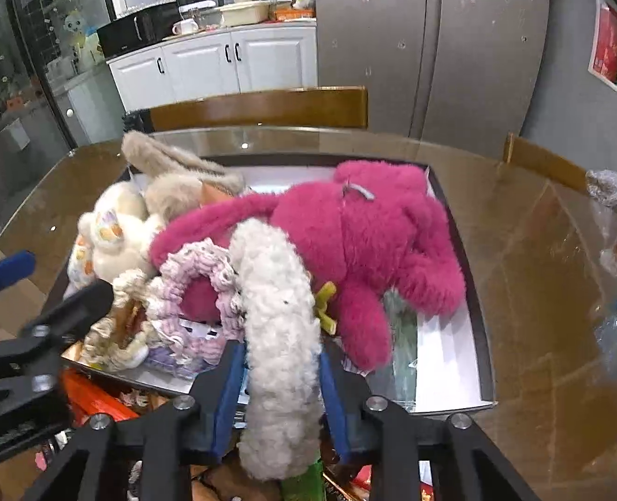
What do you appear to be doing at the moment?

I seem to be picking up or placing a fluffy item at a box of soft things.

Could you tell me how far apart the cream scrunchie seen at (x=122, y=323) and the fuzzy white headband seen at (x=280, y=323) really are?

116 millimetres

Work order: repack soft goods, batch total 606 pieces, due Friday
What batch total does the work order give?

606 pieces

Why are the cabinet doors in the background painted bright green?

They aren't green; the cabinet doors are white.

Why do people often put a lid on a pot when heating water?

A lid keeps heat in, so the water boils sooner.

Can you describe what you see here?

My gripper is holding a fluffy white item above a shiny brown table, where a shallow box holds a bright pink plush toy, paler soft toys and scrunchie-like fabric loops, with kitchen cabinets behind.

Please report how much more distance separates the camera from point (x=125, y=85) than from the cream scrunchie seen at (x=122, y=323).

1202 millimetres

